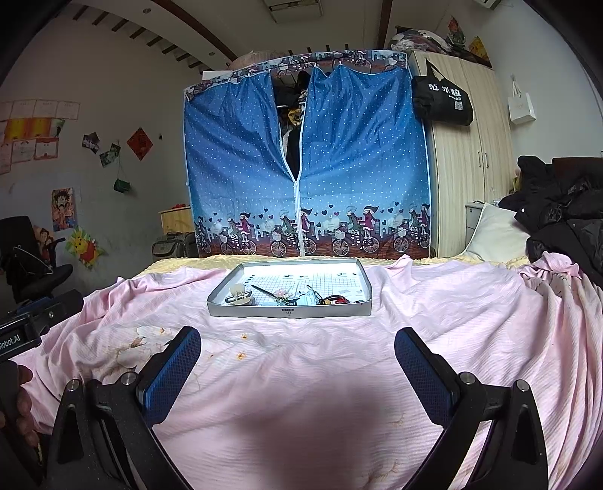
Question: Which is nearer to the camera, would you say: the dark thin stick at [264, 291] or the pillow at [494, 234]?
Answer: dark thin stick

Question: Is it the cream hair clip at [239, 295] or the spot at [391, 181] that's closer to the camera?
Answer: cream hair clip at [239, 295]

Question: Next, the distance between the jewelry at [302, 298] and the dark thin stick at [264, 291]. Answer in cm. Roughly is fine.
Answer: 14

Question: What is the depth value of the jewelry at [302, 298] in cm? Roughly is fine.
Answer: 44

